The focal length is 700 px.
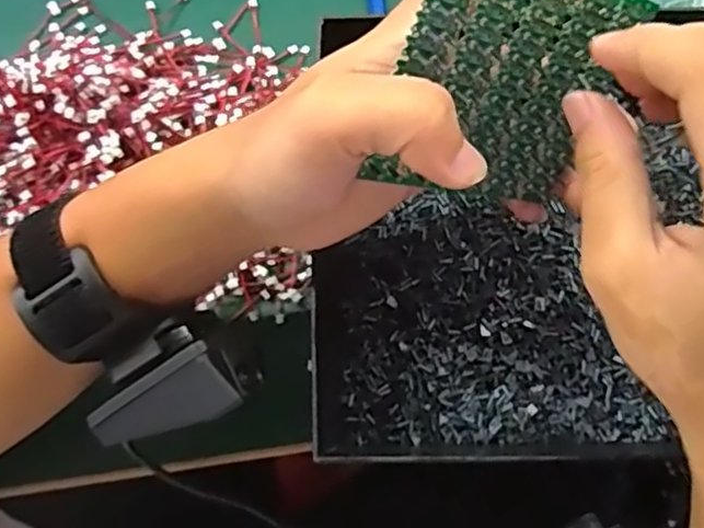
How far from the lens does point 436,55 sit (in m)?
0.204

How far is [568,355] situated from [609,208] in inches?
5.02

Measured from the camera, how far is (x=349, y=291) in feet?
1.078

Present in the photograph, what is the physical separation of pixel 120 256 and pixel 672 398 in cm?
18.5

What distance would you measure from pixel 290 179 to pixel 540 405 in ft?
0.530

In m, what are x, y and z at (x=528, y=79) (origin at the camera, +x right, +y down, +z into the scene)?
(0.059, -0.061, 0.222)

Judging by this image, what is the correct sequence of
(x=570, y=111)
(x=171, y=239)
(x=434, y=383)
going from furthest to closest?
1. (x=434, y=383)
2. (x=171, y=239)
3. (x=570, y=111)

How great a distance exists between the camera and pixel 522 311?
0.304 m

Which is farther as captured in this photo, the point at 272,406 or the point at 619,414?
the point at 272,406

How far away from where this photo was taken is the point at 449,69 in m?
0.209

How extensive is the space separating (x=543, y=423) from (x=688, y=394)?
121 millimetres

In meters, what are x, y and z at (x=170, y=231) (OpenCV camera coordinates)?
(-0.060, -0.011, 0.245)

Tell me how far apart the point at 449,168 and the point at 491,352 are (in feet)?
0.434

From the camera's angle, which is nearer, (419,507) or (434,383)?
(434,383)

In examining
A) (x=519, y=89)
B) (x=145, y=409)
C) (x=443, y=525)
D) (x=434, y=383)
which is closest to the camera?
(x=519, y=89)

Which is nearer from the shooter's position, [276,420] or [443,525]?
[276,420]

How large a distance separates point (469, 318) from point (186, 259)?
0.410 feet

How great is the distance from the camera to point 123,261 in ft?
0.832

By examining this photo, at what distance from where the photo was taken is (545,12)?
207mm

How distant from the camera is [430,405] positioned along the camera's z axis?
1.018 feet

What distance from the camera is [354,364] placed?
321 millimetres

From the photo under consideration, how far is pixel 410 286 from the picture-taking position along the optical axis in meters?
0.320

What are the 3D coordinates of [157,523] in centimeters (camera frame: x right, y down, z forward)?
(-14.4, 19.6, 56.2)
